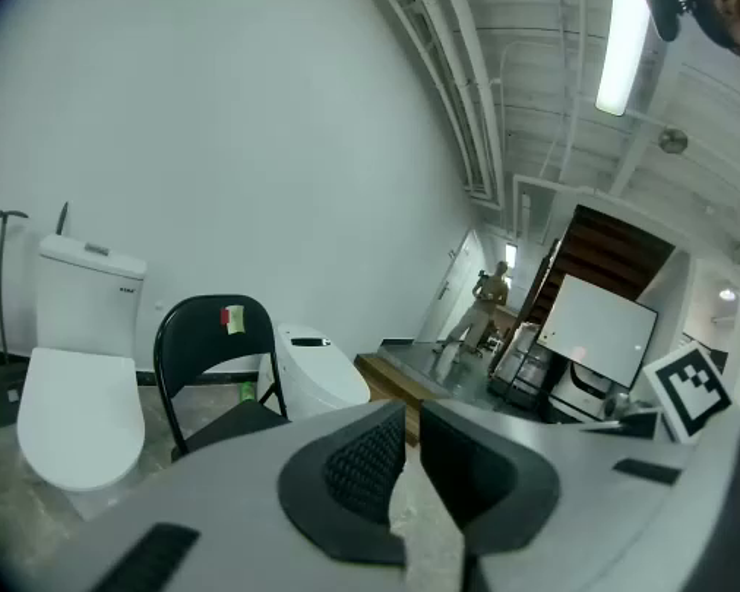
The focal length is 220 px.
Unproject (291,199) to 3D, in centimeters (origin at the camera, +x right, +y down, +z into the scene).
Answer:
(-44.8, -53.1, 117.1)

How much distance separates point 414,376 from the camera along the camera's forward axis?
2298mm

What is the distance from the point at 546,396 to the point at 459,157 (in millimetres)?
3206

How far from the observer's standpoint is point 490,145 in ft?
5.180

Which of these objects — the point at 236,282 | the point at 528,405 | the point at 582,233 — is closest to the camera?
the point at 236,282

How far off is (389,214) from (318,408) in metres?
1.514

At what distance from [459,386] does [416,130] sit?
8.789 feet

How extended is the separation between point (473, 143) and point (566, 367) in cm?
299.3

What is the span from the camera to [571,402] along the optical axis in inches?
71.71

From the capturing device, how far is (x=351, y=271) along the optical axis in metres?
1.760

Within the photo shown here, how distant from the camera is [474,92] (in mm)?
1373

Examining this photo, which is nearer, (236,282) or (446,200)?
(236,282)

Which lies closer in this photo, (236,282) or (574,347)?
(236,282)

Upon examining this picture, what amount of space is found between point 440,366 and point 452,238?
5.955 ft

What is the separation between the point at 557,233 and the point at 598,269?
778mm

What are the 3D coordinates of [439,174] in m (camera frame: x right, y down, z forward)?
(0.682, -1.263, 2.017)

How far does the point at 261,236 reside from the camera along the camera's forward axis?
1147 millimetres

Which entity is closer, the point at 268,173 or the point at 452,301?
the point at 268,173

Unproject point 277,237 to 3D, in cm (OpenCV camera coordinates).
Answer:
(-53.1, -32.5, 121.7)

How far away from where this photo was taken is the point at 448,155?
1.988m

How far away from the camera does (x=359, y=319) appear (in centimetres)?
210.5

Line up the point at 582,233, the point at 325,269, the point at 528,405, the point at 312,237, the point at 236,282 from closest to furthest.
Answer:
1. the point at 236,282
2. the point at 312,237
3. the point at 325,269
4. the point at 582,233
5. the point at 528,405

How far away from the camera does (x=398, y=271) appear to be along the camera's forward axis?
2251mm
